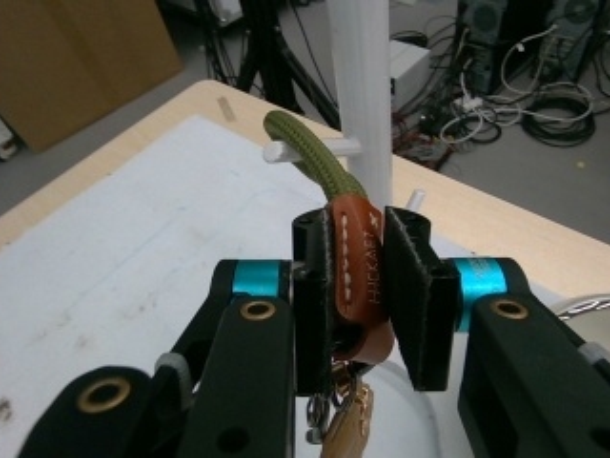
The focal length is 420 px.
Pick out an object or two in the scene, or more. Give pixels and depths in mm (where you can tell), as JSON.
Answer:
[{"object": "white stand", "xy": [359, 65], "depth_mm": 144}, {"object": "key fob", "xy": [359, 273], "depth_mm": 96}, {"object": "short white peg", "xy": [279, 149]}]

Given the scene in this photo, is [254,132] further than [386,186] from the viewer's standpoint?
Yes

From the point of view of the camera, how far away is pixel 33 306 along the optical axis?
1.282 ft

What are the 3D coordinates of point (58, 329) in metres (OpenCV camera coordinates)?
(-0.218, 0.089, 0.369)

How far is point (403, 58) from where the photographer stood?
142.7 centimetres

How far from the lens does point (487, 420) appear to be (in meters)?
0.067

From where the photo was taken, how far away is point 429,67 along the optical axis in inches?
58.36

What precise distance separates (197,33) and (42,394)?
2121mm

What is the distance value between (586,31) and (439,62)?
0.451 m

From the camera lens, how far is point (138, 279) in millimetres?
389

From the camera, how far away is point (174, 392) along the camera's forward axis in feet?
0.206

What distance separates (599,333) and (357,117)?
0.157 m

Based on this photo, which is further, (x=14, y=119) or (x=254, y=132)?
(x=14, y=119)

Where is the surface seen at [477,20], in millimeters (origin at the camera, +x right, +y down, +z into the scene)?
(559, -676, 1319)

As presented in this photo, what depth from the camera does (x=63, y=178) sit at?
536 millimetres

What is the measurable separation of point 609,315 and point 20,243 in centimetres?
51.8

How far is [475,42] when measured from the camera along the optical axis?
1.368 metres

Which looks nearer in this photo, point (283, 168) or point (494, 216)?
point (494, 216)
